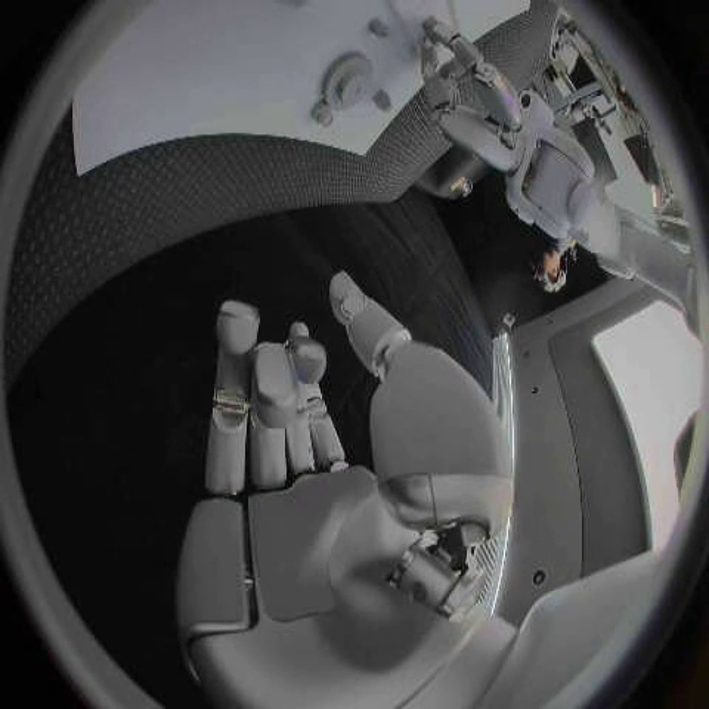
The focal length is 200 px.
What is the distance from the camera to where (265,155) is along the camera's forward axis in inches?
7.07

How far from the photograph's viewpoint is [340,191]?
1.270ft

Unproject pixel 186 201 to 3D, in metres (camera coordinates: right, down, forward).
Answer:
(-0.173, -0.131, 0.147)

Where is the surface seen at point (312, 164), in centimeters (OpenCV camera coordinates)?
(-5.6, -23.4, 25.3)

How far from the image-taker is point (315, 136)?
0.653ft

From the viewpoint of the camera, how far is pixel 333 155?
0.858 feet

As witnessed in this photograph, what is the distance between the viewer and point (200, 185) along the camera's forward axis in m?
0.146

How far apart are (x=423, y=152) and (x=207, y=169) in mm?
557

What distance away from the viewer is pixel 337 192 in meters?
0.385

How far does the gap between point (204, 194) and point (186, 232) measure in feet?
0.158

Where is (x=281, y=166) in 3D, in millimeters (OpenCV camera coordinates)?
(-90, -202, 213)

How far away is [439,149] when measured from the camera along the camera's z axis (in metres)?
0.464

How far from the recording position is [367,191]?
472mm

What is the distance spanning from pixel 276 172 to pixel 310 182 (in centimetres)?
8.9

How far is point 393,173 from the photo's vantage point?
18.27 inches
